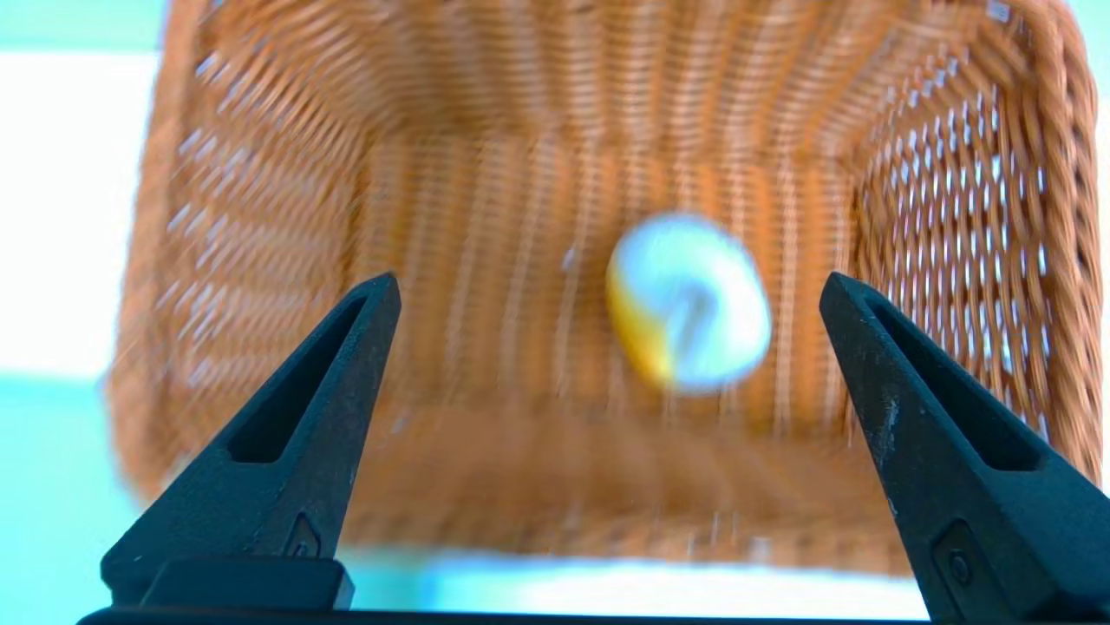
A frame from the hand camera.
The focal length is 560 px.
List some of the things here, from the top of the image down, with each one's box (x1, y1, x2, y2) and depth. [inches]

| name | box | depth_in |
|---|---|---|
| brown wicker basket | [110, 0, 1101, 573] | 10.6 |
| white and yellow object | [606, 214, 771, 394] | 8.9 |

